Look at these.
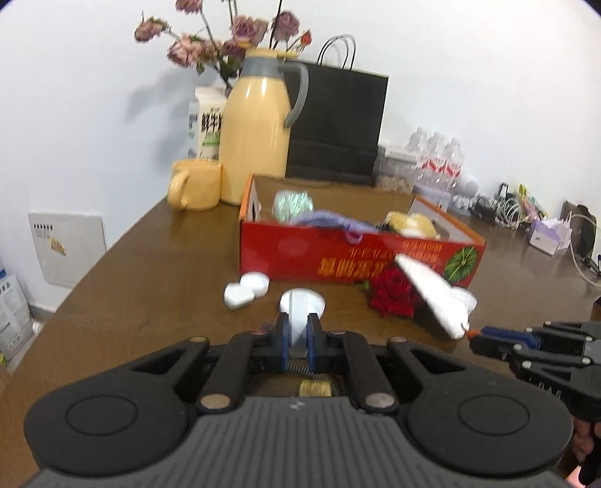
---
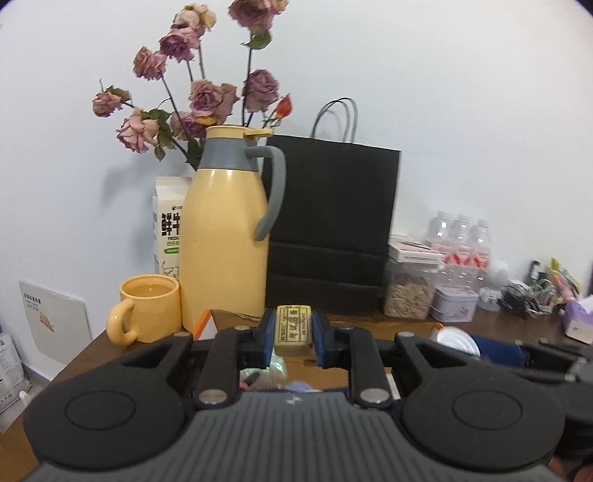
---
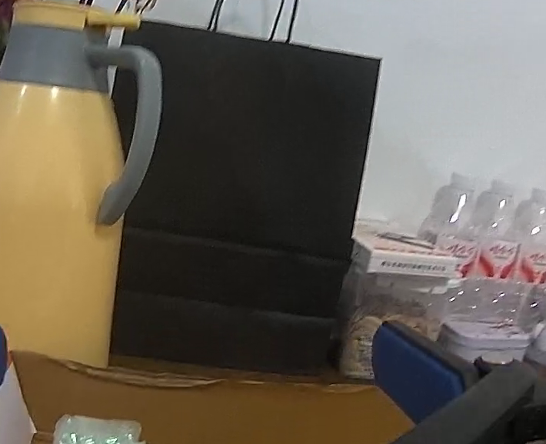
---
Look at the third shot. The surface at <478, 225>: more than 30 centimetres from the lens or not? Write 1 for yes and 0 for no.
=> 1
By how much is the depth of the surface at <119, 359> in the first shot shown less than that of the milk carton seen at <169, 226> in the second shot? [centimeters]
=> 26.2
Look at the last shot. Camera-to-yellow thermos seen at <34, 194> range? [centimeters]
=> 37.5
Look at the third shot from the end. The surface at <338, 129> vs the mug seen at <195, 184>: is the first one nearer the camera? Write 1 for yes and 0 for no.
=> 0
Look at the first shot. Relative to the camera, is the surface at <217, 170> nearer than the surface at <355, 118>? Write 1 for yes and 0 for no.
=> 1
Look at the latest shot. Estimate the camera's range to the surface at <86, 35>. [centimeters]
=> 38.8
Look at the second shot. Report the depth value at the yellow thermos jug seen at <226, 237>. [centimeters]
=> 36.3
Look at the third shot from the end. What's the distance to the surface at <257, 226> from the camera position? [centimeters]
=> 27.8
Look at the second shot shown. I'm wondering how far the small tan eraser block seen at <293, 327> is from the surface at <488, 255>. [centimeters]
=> 66.1
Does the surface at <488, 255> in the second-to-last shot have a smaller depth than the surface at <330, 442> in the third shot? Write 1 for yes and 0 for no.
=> 0
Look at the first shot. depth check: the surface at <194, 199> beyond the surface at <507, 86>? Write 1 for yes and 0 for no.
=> 0
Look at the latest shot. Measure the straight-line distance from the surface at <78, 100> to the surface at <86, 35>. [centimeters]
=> 4.9
